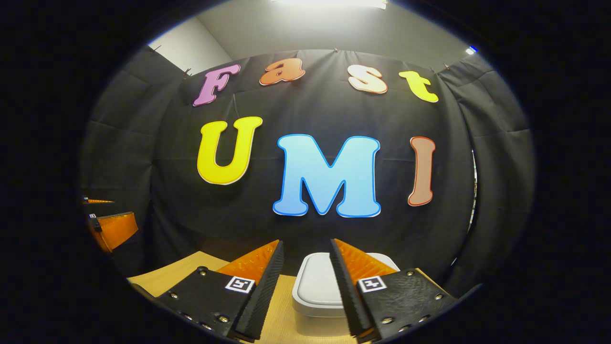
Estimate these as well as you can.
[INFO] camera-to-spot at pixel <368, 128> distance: 20.5 inches
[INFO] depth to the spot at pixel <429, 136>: 19.6 inches
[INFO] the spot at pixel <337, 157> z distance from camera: 20.0 inches
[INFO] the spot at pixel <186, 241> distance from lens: 21.0 inches
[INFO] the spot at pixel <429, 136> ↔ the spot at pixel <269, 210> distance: 30.3 inches
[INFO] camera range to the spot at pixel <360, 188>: 19.4 inches
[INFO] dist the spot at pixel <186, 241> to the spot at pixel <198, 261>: 5.1 inches
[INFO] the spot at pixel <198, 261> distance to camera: 19.9 inches
